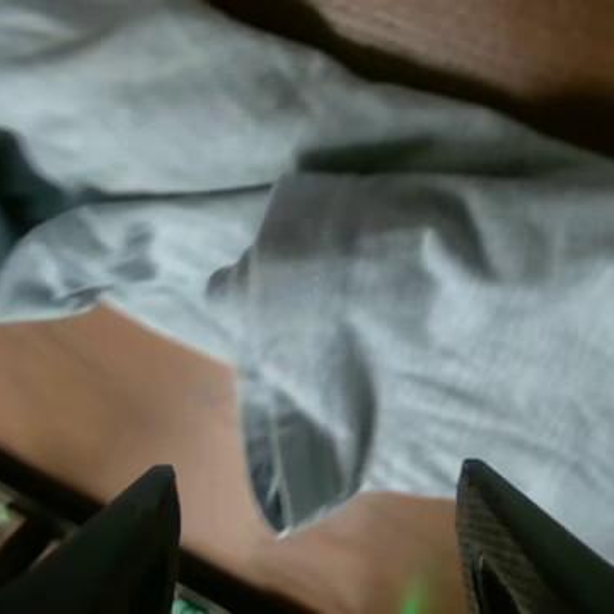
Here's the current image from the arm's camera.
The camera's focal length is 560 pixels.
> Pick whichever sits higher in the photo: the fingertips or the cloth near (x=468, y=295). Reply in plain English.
The cloth near (x=468, y=295) is higher in the photo.
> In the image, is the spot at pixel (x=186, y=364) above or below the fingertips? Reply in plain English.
The spot at pixel (x=186, y=364) appears above the fingertips in the image.
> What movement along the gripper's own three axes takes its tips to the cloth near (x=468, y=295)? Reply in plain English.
The fingertips need to go 3.6 cm right, 1.9 cm up and 4.7 cm forward.
